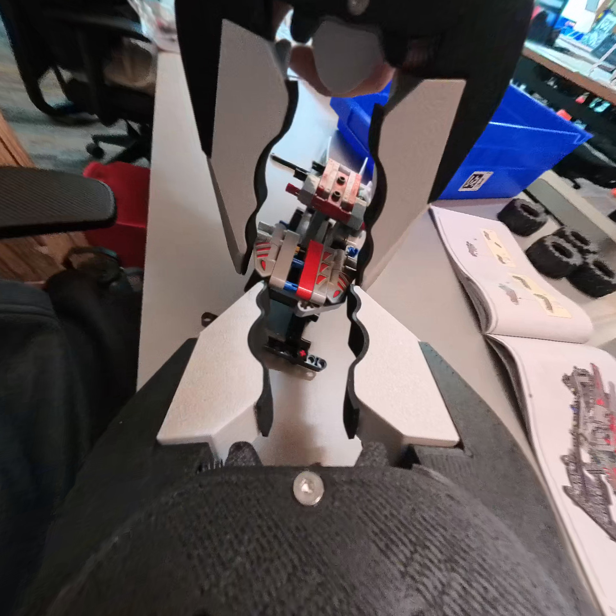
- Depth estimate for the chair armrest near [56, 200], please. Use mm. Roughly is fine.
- 259 millimeters
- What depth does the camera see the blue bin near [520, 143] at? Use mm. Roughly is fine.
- 315 millimeters
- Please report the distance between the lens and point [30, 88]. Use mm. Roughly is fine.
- 797 millimeters
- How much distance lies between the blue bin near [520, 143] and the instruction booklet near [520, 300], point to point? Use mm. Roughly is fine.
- 206 millimeters
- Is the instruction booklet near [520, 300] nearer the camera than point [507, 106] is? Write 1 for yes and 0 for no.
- 1
